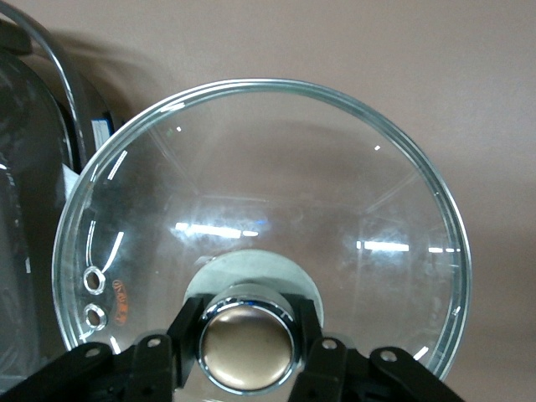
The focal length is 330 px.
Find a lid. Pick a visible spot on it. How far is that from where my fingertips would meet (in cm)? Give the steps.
Where the fingertips would meet: at (250, 327), depth ≈ 16.4 cm
Lid: at (202, 188), depth ≈ 20.8 cm
Forward = object depth - fingertip depth = 20.8 - 16.4 = 4.4 cm
Right of the fingertips ≈ -3.4 cm
Down from the fingertips ≈ -7.2 cm
Straight-line distance = √(forward² + right² + down²) = √(4.4² + (-3.4)² + (-7.2)²) = 9.1 cm
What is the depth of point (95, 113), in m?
0.32
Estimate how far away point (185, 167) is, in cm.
20.2
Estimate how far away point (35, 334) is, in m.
0.27
